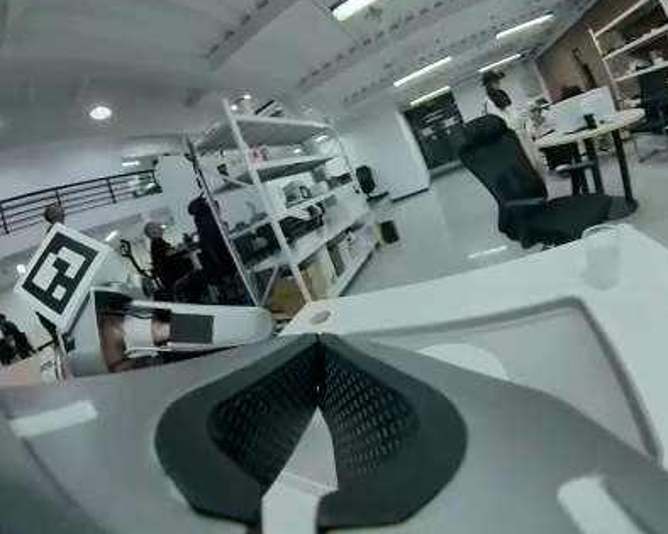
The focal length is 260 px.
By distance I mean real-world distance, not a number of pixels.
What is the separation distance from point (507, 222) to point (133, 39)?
2.793 m

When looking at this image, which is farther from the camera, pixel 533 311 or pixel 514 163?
pixel 514 163

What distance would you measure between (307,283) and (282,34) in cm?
241.6

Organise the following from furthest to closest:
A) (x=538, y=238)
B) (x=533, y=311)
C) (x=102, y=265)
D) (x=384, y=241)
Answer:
(x=384, y=241)
(x=538, y=238)
(x=533, y=311)
(x=102, y=265)

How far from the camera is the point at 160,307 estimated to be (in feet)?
0.461

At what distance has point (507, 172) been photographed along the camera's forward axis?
118.0cm

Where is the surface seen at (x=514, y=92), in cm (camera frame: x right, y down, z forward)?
(377.9, -336.5, 380.4)

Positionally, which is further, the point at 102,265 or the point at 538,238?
the point at 538,238

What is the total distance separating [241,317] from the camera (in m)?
0.166

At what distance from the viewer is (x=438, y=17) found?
2.084 meters

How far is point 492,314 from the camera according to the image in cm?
30.3

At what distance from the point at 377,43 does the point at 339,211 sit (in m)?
2.329

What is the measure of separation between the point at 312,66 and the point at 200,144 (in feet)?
7.215

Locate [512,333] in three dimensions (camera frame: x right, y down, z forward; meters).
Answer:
(0.208, 0.085, 0.271)

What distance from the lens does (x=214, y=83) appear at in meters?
1.997

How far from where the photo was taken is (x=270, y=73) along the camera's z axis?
99.87 inches

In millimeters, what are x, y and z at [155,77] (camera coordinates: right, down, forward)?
(-1515, -1514, 1471)

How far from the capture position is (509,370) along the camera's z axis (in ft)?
0.766

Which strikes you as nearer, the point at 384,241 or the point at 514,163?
the point at 514,163

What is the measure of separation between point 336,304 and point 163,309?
485 mm

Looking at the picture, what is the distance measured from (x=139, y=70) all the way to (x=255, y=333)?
7.862ft

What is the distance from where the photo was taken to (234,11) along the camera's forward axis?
1296 millimetres

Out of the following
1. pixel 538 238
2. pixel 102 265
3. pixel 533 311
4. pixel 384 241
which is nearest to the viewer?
pixel 102 265
